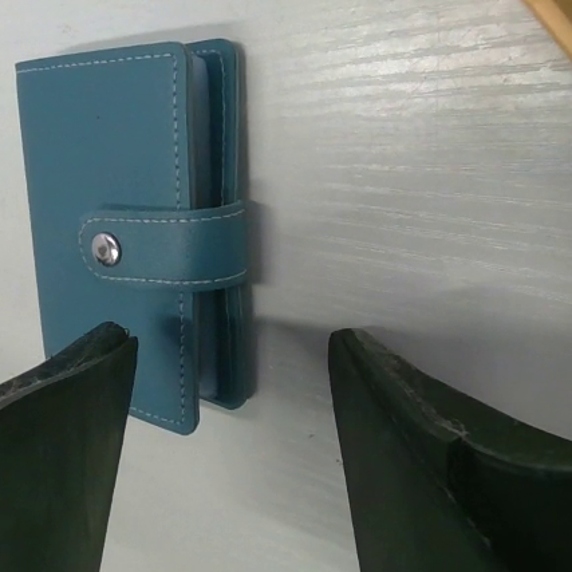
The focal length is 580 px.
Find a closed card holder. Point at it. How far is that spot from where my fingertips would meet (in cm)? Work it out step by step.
Where the fingertips would meet: pixel (230, 341), depth ~ 14.9 cm
Closed card holder: pixel (107, 141), depth ~ 15.8 cm
Ahead = object depth - fingertip depth = 15.8 - 14.9 = 0.9 cm
Right of the fingertips ~ -3.4 cm
Down from the fingertips ~ -5.4 cm
Distance = sqrt(ahead**2 + right**2 + down**2) = sqrt(0.9**2 + (-3.4)**2 + (-5.4)**2) = 6.4 cm
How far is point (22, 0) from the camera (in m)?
0.198
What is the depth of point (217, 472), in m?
0.188
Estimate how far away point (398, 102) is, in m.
0.133
